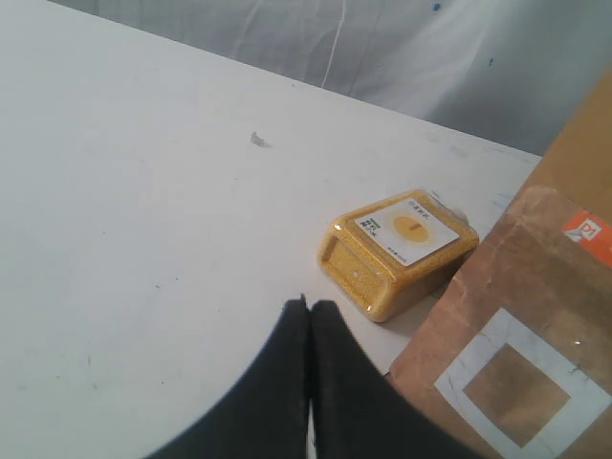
<question>The yellow-grain bottle near 397,251 is how far from the camera?</question>
<answer>around 37.2 cm</answer>
<question>I'm checking: the spot at 454,143 further than 46 cm from the camera?</question>
<answer>yes</answer>
<question>What's the distance to the spot at 311,26 from the camera position?</question>
<answer>around 75.7 cm</answer>
<question>Is the spot at 214,21 farther from the camera than the spot at 299,416, or is it the other way around?</question>
<answer>the spot at 214,21</answer>
<question>How far away does the spot at 496,407 sit from the point where this was shot?</question>
<answer>around 25.8 cm</answer>
